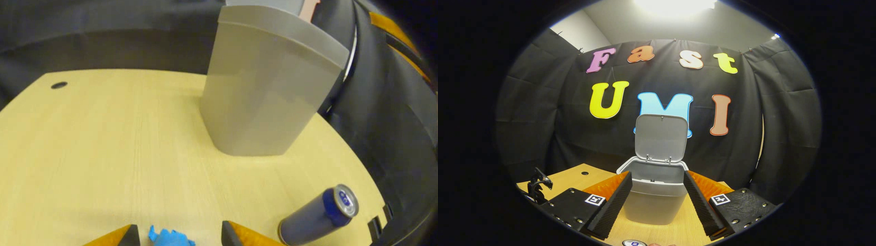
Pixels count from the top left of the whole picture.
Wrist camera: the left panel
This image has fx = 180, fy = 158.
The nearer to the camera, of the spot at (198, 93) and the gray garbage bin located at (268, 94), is the gray garbage bin located at (268, 94).
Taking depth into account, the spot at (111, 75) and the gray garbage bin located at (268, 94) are 52.6 centimetres apart.
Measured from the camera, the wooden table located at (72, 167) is 19.4 centimetres away.
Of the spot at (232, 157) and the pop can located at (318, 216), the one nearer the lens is the pop can located at (318, 216).
